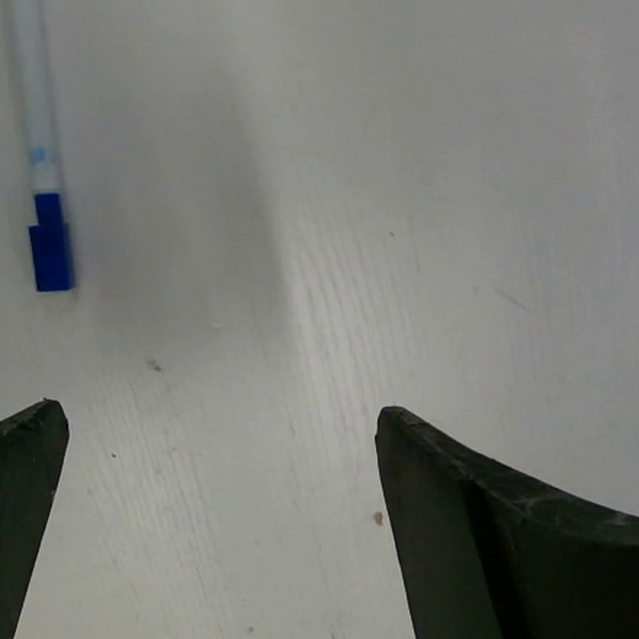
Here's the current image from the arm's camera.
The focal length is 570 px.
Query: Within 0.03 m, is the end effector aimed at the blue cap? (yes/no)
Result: No.
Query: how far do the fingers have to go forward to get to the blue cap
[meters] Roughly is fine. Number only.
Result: 0.07
